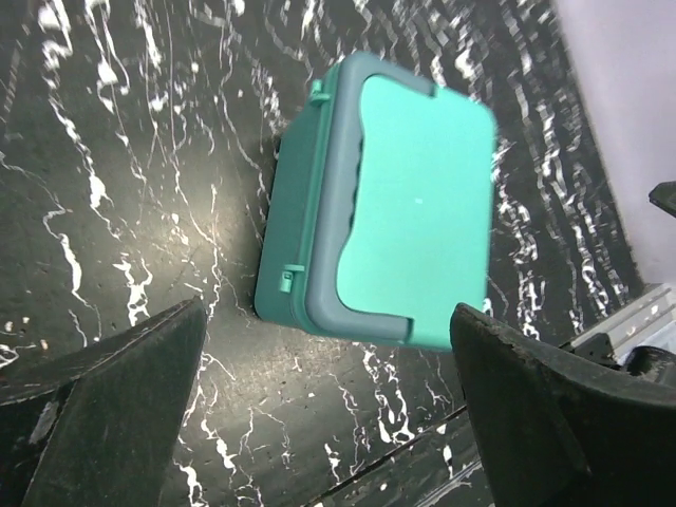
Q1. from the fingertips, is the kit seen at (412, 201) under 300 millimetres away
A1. Yes

